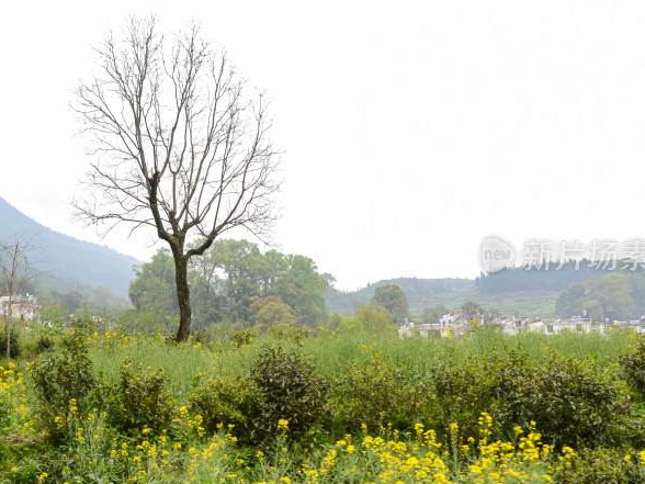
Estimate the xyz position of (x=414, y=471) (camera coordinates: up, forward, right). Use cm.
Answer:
(-216, 441, 85)

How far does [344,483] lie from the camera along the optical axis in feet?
15.6

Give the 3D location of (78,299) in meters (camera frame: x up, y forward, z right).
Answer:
(-7.99, 62.28, -34.03)

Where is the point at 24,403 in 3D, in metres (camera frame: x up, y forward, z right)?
(-2.61, 7.11, -4.81)

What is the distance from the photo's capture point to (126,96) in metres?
14.3

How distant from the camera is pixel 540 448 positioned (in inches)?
219

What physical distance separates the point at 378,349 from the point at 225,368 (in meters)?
2.70

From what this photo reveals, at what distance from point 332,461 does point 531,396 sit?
2507 millimetres

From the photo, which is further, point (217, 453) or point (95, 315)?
point (95, 315)

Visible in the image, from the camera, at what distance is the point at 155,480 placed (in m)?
4.45

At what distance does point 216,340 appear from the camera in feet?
41.7

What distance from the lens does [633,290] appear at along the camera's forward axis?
52.6m

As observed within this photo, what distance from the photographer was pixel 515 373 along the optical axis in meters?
6.08

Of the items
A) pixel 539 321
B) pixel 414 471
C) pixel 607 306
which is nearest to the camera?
pixel 414 471

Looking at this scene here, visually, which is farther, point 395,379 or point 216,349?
point 216,349

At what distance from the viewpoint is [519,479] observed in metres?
4.07

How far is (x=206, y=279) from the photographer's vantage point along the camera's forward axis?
1988 inches

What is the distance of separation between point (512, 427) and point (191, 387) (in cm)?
460

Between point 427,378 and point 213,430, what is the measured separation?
3099 mm

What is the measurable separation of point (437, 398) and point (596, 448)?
1.75 metres

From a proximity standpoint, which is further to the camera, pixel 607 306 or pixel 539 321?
pixel 607 306

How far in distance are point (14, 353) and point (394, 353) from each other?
922cm

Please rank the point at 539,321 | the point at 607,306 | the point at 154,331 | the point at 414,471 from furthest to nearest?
the point at 607,306, the point at 154,331, the point at 539,321, the point at 414,471
